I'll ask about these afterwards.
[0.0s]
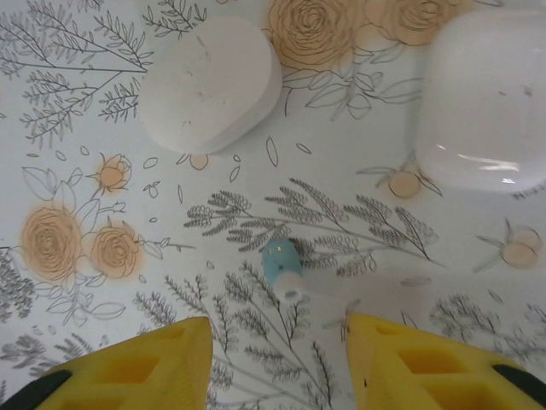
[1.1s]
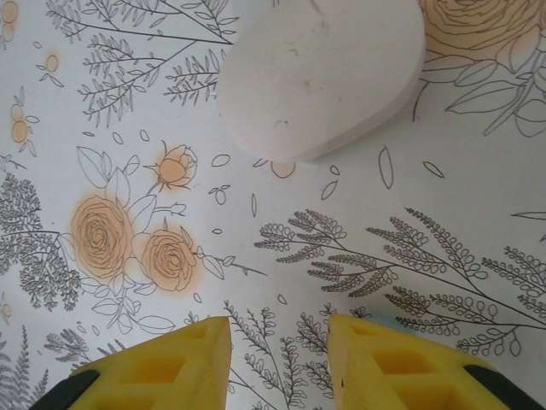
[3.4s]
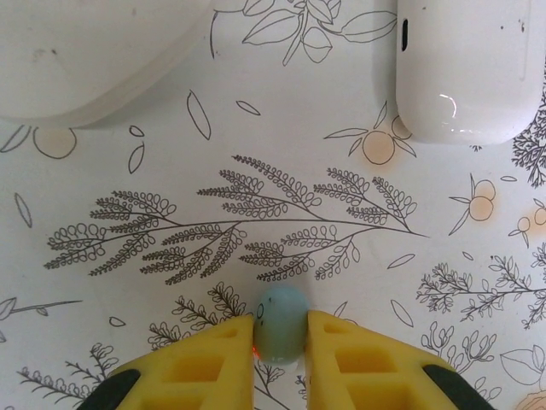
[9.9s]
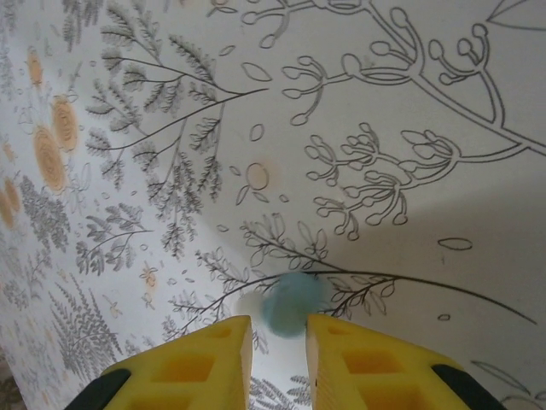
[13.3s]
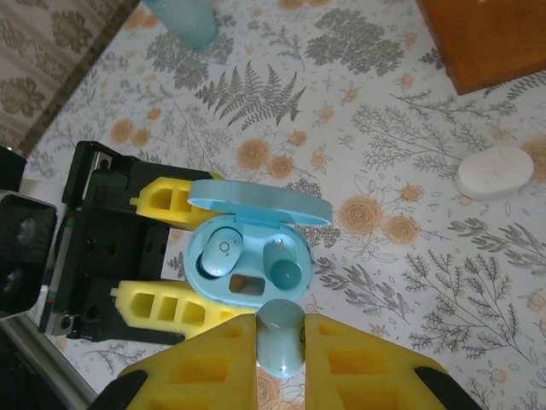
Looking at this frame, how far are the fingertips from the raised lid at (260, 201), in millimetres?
45
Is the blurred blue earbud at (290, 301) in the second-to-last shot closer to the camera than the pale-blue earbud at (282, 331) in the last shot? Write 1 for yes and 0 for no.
0
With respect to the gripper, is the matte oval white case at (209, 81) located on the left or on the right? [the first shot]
left
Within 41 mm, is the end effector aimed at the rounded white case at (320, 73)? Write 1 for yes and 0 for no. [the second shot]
0
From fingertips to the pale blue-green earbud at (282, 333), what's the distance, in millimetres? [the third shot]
3
